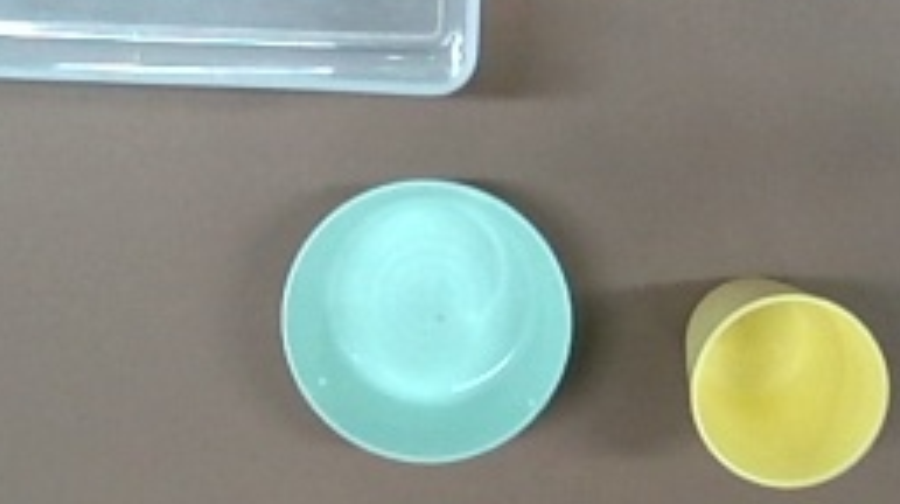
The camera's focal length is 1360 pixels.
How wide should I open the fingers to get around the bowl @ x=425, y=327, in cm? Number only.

12.4

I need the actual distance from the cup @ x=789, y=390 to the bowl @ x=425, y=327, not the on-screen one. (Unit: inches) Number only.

6.3

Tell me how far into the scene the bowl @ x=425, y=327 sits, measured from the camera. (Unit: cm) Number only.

60.1

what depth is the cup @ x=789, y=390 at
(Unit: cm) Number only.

57.6

